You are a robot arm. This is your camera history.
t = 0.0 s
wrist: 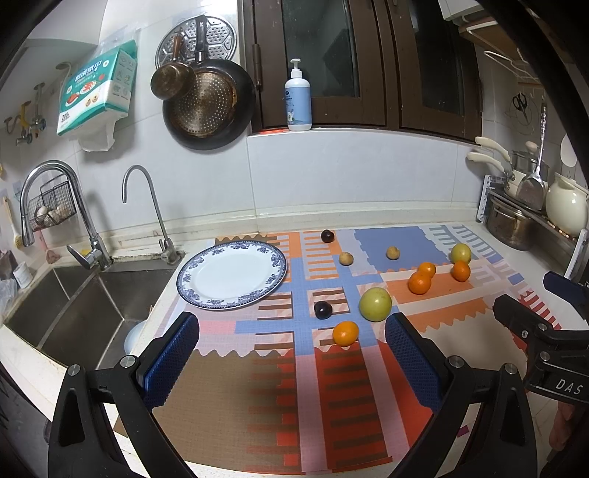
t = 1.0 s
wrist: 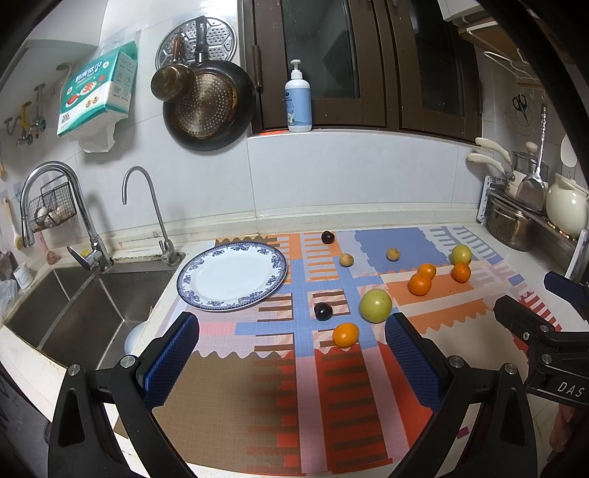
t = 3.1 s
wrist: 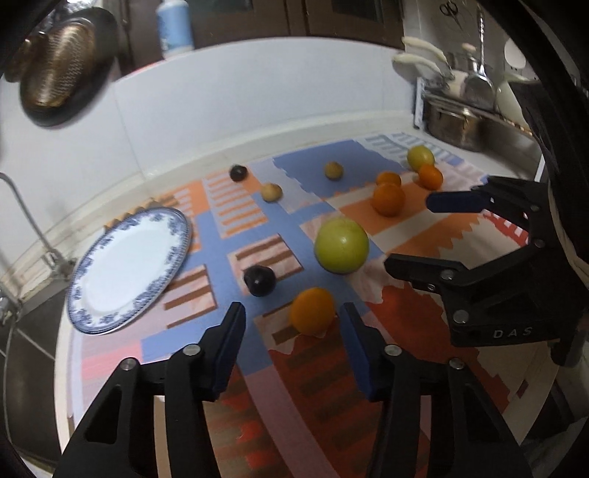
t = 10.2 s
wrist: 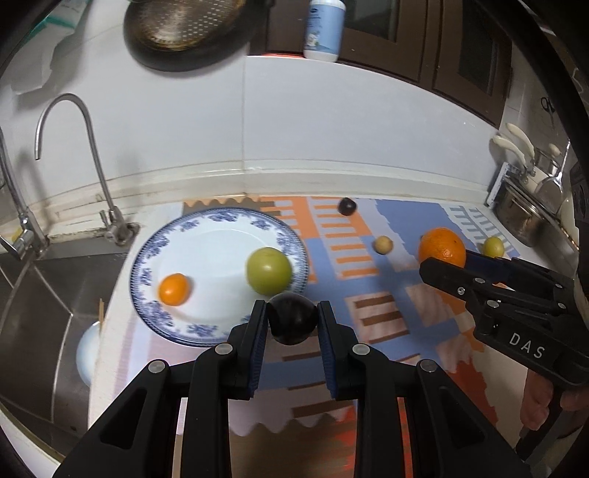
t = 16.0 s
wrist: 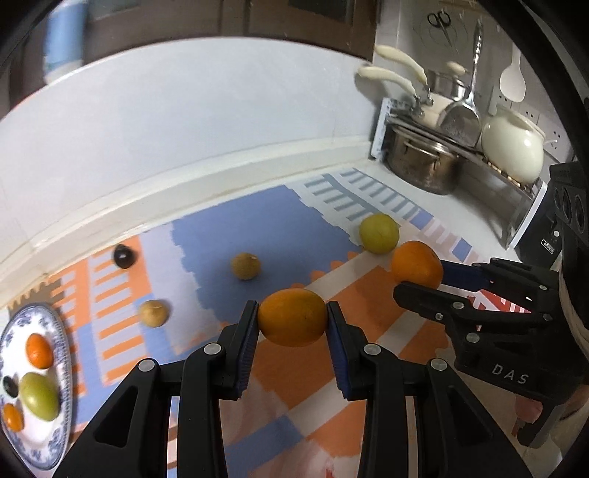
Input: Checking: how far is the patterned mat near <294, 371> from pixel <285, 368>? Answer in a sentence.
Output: Between the patterned mat near <294, 371> and pixel <285, 368>, the distance is 0.8 cm.
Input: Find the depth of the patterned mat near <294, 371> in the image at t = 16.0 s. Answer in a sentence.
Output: The patterned mat near <294, 371> in the image at t = 16.0 s sits 16.1 cm from the camera.
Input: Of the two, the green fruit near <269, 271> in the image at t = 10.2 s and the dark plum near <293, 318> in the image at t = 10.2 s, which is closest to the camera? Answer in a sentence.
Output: Comparing the green fruit near <269, 271> in the image at t = 10.2 s and the dark plum near <293, 318> in the image at t = 10.2 s, the smaller distance from the camera belongs to the dark plum.
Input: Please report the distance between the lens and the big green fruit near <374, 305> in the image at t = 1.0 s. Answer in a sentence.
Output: Judging by eye, the big green fruit near <374, 305> in the image at t = 1.0 s is 28.6 cm from the camera.
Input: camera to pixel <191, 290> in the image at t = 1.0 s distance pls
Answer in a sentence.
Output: From where the picture was taken, pixel <191, 290> in the image at t = 1.0 s is about 37.7 cm away.
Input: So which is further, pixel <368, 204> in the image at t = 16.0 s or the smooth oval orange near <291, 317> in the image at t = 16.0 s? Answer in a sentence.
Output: Of pixel <368, 204> in the image at t = 16.0 s and the smooth oval orange near <291, 317> in the image at t = 16.0 s, the one with the larger depth is pixel <368, 204> in the image at t = 16.0 s.
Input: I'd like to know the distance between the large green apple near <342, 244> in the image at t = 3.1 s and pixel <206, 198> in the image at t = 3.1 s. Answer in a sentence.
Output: The actual distance between the large green apple near <342, 244> in the image at t = 3.1 s and pixel <206, 198> in the image at t = 3.1 s is close to 24.2 cm.
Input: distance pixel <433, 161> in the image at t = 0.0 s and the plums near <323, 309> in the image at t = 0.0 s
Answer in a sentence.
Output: Measured point to point, pixel <433, 161> in the image at t = 0.0 s and the plums near <323, 309> in the image at t = 0.0 s are 50.7 cm apart.
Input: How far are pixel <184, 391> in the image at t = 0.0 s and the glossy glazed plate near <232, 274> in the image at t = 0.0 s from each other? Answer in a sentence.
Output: The vector from pixel <184, 391> in the image at t = 0.0 s to the glossy glazed plate near <232, 274> in the image at t = 0.0 s has a length of 24.3 cm.
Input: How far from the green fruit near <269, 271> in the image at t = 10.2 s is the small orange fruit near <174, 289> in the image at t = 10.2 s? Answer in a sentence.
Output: The real-world distance between the small orange fruit near <174, 289> in the image at t = 10.2 s and the green fruit near <269, 271> in the image at t = 10.2 s is approximately 9.8 cm.
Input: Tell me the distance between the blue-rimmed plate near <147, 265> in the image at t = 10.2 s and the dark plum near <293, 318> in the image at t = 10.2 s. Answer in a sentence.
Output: The 3D distance between the blue-rimmed plate near <147, 265> in the image at t = 10.2 s and the dark plum near <293, 318> in the image at t = 10.2 s comes to 22.5 cm.
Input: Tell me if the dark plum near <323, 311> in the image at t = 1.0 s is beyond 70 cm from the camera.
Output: no
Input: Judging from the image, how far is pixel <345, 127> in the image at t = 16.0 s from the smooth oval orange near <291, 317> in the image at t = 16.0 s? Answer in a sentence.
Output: Measured in 3D, the distance from pixel <345, 127> in the image at t = 16.0 s to the smooth oval orange near <291, 317> in the image at t = 16.0 s is 45.0 cm.
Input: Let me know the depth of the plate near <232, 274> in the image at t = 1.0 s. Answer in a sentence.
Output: The plate near <232, 274> in the image at t = 1.0 s is at a depth of 42.6 cm.
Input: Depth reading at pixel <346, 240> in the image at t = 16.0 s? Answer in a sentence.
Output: Along the camera's viewing axis, pixel <346, 240> in the image at t = 16.0 s is 27.8 cm out.
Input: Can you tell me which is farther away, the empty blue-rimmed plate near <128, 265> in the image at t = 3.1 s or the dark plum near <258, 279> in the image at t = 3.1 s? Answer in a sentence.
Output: As for the empty blue-rimmed plate near <128, 265> in the image at t = 3.1 s and the dark plum near <258, 279> in the image at t = 3.1 s, the farther away is the empty blue-rimmed plate.
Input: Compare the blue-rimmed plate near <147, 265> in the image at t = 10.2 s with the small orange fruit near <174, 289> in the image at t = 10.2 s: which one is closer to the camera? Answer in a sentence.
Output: Of the small orange fruit near <174, 289> in the image at t = 10.2 s and the blue-rimmed plate near <147, 265> in the image at t = 10.2 s, the one nearer the lens is the small orange fruit.
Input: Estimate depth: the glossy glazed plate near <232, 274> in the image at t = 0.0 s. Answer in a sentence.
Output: Relative to the camera, the glossy glazed plate near <232, 274> in the image at t = 0.0 s sits at a depth of 42.2 cm.
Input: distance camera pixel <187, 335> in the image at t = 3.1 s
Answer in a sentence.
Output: Pixel <187, 335> in the image at t = 3.1 s lies at roughly 16.7 cm from the camera.
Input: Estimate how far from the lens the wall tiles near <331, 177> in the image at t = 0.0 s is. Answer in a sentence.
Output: The wall tiles near <331, 177> in the image at t = 0.0 s has a depth from the camera of 52.2 cm.
